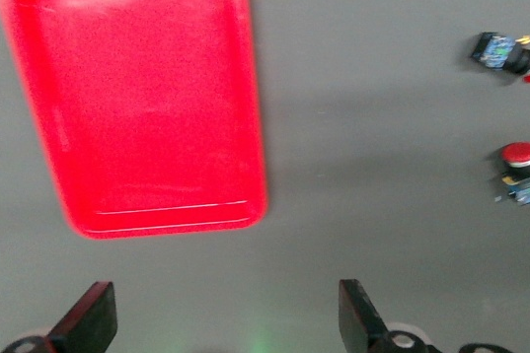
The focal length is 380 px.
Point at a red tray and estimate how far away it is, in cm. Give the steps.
Position in the image: (141, 98)
Endpoints: (30, 109), (257, 86)
Span in the image = sqrt((257 - 30)^2 + (109 - 86)^2) = 228 px
Actual span: about 27.5 cm
Distance = focal length * actual span / span in the image = 380 * 27.5 / 228 = 45.8 cm
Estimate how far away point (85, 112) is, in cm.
48.6
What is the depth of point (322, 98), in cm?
47.8
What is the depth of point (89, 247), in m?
0.563
